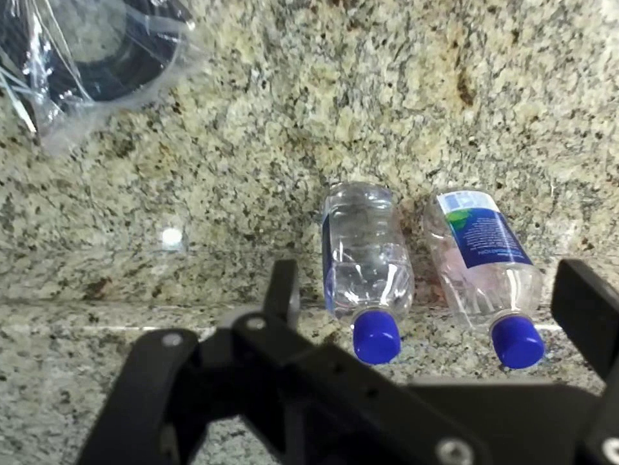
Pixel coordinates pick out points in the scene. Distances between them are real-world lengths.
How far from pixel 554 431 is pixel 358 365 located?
37mm

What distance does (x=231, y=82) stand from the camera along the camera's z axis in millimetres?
379

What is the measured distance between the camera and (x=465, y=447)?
0.069m

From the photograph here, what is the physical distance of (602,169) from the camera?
1.380ft

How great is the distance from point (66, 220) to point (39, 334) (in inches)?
4.64

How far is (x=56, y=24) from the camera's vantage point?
0.341 meters

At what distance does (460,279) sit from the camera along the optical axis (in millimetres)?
342

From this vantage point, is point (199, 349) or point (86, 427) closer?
point (199, 349)

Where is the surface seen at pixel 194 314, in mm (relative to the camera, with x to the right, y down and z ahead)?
(-91, 65, 384)

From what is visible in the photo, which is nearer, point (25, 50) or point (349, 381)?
point (349, 381)

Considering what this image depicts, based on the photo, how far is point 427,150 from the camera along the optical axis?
411mm

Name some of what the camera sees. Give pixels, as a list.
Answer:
- clear plastic bag (70, 132)

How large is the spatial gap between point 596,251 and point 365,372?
47.5 cm

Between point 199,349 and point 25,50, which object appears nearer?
point 199,349

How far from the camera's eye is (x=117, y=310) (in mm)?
389

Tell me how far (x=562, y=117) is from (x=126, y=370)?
410 millimetres

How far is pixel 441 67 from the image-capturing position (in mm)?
372

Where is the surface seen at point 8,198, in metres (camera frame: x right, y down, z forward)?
(-0.266, -0.030, 0.438)
